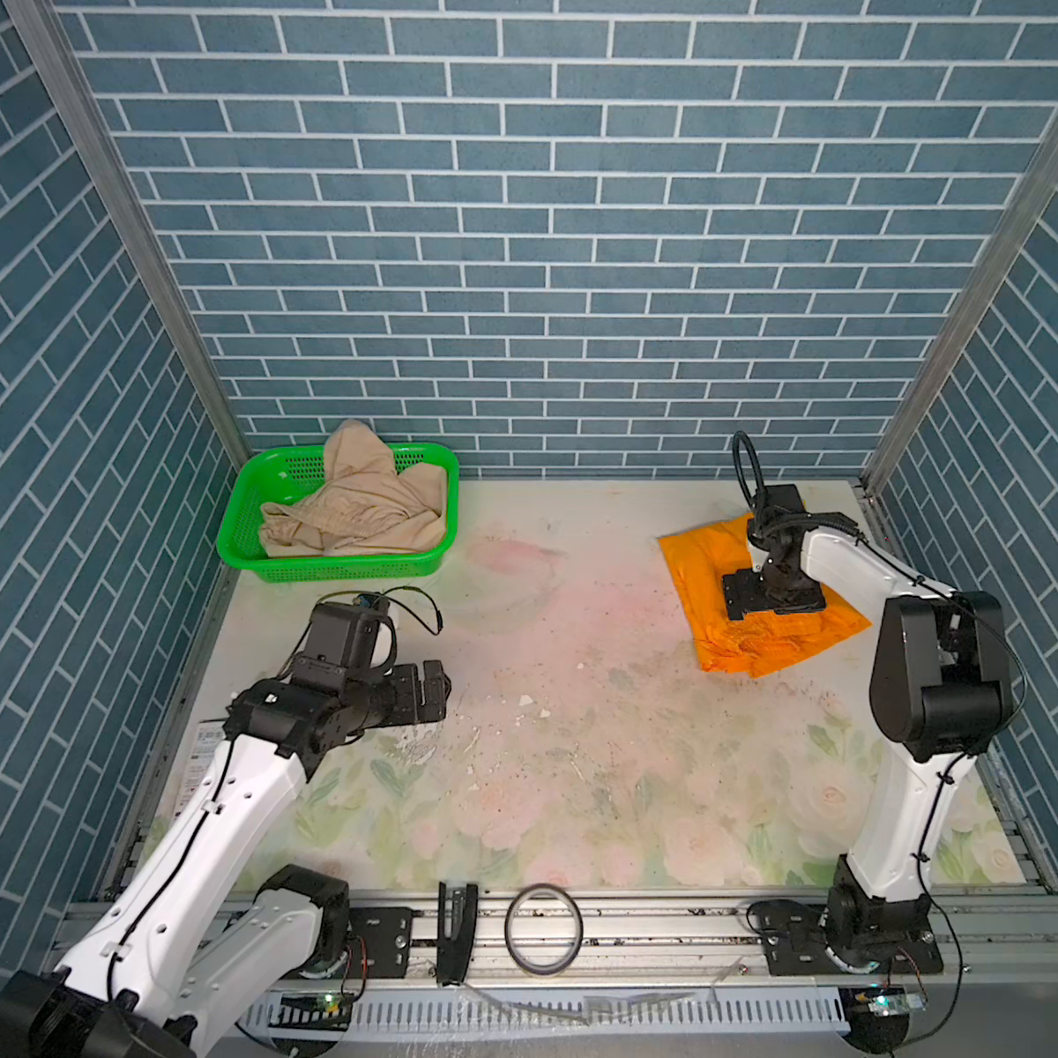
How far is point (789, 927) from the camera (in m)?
0.756
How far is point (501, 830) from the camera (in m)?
0.841
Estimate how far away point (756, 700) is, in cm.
95.8
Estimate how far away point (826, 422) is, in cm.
117.0
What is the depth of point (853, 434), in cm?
120.9
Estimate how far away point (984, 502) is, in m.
0.981
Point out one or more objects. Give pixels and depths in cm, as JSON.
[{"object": "black cable ring", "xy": [537, 888], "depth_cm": 78.2}, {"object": "black clamp bracket", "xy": [459, 904], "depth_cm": 76.2}]
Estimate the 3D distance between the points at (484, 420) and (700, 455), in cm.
41.9
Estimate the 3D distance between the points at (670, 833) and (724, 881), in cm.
8.1
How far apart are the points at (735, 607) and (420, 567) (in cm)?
49.5
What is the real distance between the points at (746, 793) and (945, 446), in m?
0.666
